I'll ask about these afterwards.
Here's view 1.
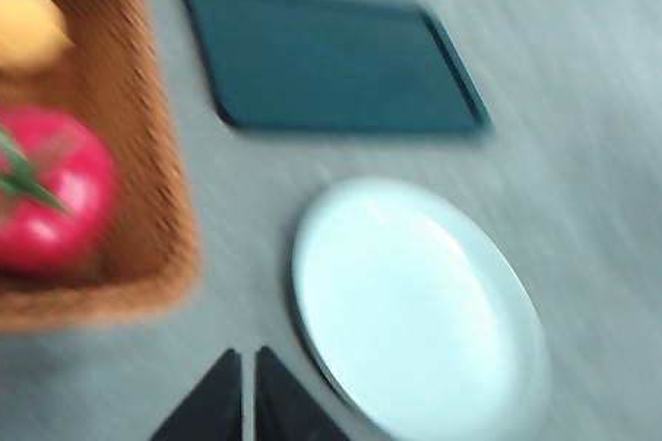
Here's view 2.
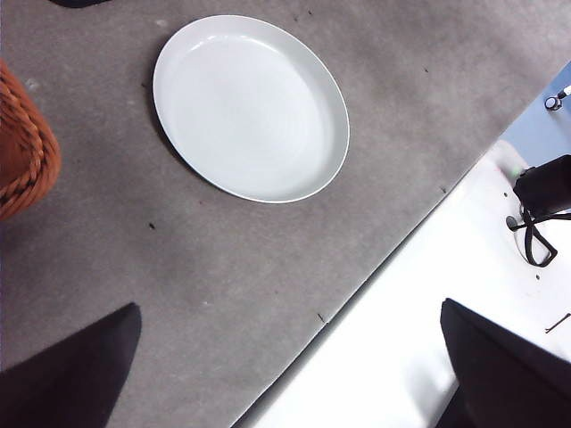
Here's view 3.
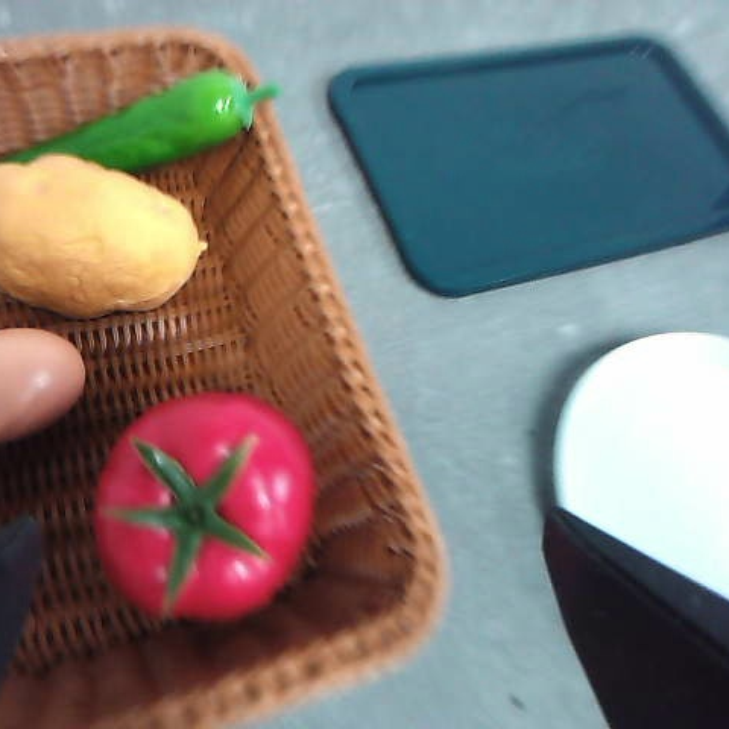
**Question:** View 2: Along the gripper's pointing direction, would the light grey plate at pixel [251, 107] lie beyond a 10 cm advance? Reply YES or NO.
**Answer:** YES

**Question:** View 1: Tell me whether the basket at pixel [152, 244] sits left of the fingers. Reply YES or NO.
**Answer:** YES

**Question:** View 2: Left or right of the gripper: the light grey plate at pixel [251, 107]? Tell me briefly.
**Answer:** Left, that's it.

